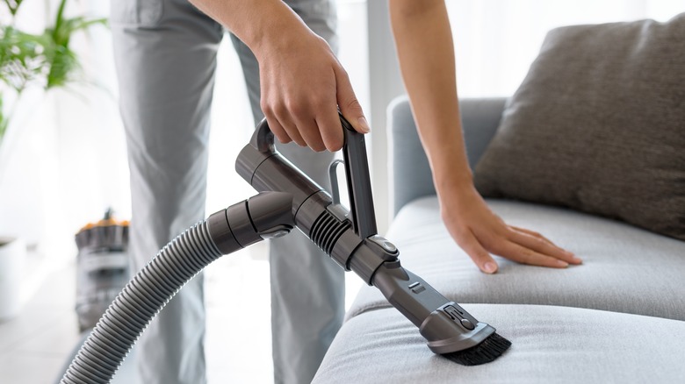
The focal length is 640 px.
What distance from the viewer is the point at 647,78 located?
132 cm

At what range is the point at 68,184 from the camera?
2.97 m

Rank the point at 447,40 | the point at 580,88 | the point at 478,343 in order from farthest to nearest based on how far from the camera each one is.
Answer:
1. the point at 580,88
2. the point at 447,40
3. the point at 478,343

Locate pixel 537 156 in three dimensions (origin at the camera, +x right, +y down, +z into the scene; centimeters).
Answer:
(44, -8, 144)

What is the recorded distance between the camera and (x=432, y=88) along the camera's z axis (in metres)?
1.10

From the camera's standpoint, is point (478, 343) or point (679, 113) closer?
point (478, 343)

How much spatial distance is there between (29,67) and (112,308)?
1668 millimetres

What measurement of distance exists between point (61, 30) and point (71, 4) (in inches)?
34.2

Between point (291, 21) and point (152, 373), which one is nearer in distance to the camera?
point (291, 21)

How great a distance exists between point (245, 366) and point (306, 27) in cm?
136

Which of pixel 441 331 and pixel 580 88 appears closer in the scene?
pixel 441 331

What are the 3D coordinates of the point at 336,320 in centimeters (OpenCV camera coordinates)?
(-1, 26, 130)

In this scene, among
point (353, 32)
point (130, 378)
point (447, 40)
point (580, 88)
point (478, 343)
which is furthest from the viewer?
point (353, 32)

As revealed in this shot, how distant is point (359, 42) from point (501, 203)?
1336 mm

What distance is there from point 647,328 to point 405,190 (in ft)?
3.34

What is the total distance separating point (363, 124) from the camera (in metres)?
0.63

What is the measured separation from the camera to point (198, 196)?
130cm

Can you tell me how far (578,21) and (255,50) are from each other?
5.89ft

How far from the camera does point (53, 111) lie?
294cm

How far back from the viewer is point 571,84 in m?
1.45

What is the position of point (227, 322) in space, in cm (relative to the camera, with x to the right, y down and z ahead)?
(-39, 44, 215)

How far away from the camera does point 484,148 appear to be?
1.70m

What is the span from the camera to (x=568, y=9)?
7.20 feet
